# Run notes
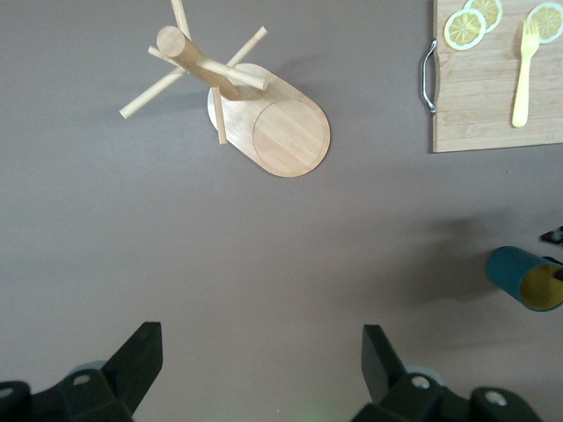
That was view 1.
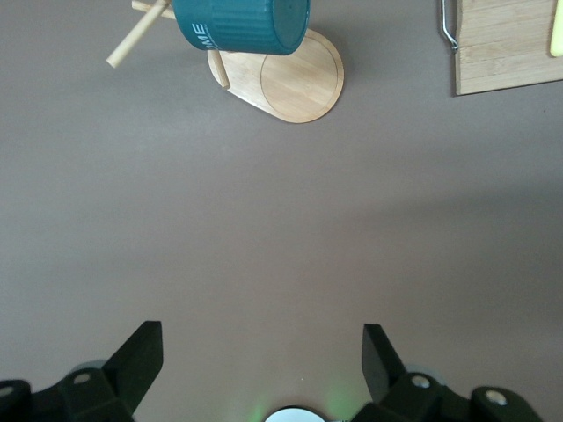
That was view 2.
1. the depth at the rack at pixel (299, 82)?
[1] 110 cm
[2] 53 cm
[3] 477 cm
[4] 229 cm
2
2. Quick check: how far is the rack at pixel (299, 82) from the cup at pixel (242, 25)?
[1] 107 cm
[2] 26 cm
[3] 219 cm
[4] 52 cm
2
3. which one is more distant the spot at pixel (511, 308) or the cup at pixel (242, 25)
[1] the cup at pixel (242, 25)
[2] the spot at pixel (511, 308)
2
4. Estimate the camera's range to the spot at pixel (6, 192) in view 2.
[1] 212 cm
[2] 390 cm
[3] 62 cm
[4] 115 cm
3
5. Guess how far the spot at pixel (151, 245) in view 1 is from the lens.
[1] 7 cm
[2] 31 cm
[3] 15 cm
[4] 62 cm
4
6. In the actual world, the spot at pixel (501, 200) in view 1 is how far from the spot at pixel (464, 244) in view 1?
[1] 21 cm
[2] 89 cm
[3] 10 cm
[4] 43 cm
3
